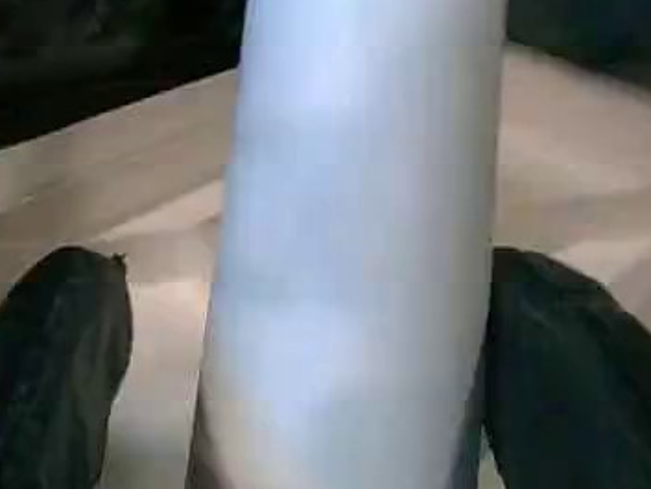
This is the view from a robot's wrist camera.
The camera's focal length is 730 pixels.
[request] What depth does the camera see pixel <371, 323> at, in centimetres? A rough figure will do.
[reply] 8 cm, roughly.
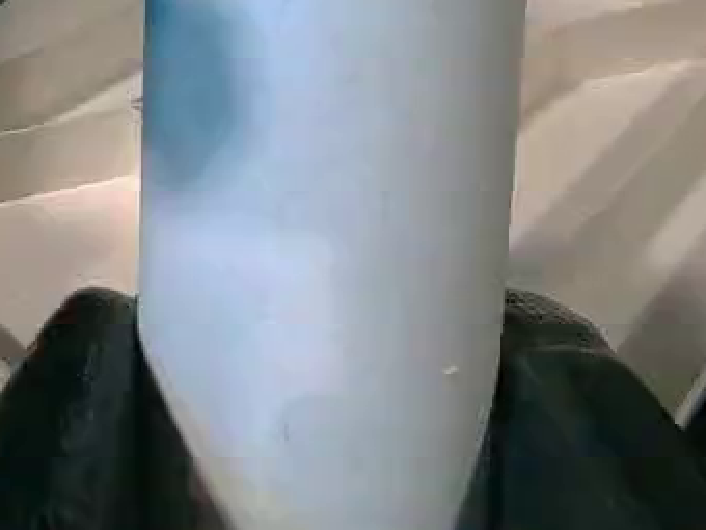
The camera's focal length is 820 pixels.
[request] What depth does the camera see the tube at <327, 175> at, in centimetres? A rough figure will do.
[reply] 8 cm, roughly.
